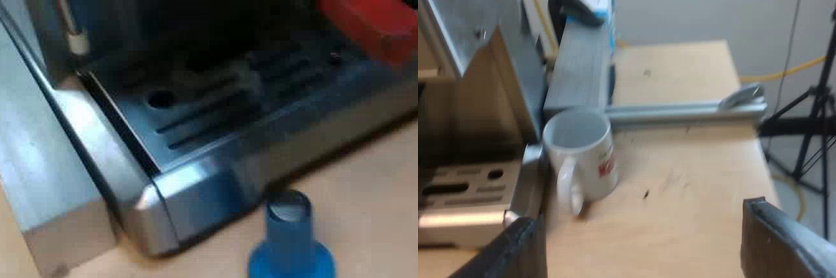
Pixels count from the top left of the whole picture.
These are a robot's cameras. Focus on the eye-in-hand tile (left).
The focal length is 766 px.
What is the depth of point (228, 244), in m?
0.478
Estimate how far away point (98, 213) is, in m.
0.460
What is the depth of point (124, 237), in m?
0.492
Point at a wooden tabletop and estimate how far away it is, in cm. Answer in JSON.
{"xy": [401, 207], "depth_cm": 47.9}
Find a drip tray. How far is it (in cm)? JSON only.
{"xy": [250, 94], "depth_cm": 49.1}
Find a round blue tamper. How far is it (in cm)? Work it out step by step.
Position in the image: (291, 255)
Edges: (252, 251), (329, 251)
Size in pixels = 329 - 252 = 77 px
True size ~ 4.4 cm
Depth = focal length * true size / size in pixels = 766 * 4.4 / 77 = 43.8 cm
